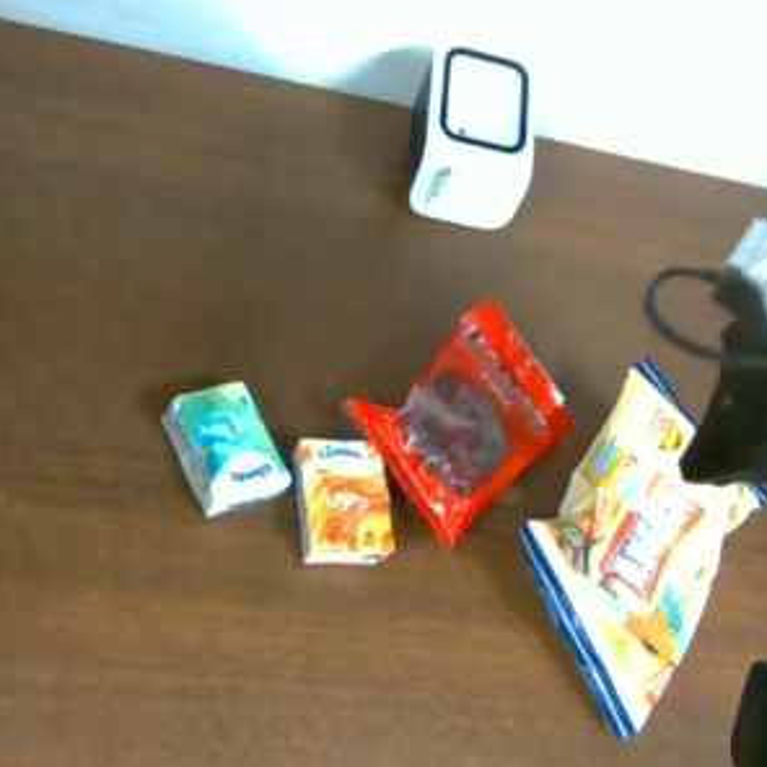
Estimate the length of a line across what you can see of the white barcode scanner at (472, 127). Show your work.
Real size ≈ 13.3 cm
Opposite edges: (470, 223), (475, 52)
Apparent size = √((475 - 470)² + (223 - 52)²) = 171 px
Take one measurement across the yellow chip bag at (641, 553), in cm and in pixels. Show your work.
Real size ≈ 11.0 cm
Opposite edges: (564, 501), (705, 597)
Apparent size = √((705 - 564)² + (597 - 501)²) = 171 px
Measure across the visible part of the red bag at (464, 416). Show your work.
Real size ≈ 9.6 cm
Opposite edges: (428, 368), (512, 480)
Apparent size = √((512 - 428)² + (480 - 368)²) = 140 px
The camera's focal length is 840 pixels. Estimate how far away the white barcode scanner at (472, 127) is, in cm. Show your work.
Distance = focal length × real size / apparent size = 840 × 13.3 / 171 = 65.3 cm
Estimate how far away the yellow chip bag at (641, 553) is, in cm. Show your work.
Distance = focal length × real size / apparent size = 840 × 11.0 / 171 = 54.0 cm
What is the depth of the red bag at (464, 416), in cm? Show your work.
Distance = focal length × real size / apparent size = 840 × 9.6 / 140 = 57.6 cm
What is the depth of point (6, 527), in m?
0.468
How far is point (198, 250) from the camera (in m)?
0.607
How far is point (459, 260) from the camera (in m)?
0.672
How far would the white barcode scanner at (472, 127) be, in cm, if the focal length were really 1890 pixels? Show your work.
Distance = focal length × real size / apparent size = 1890 × 13.3 / 171 = 147.0 cm
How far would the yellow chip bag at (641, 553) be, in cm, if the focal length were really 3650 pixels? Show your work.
Distance = focal length × real size / apparent size = 3650 × 11.0 / 171 = 234.8 cm
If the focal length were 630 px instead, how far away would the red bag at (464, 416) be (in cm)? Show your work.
Distance = focal length × real size / apparent size = 630 × 9.6 / 140 = 43.2 cm
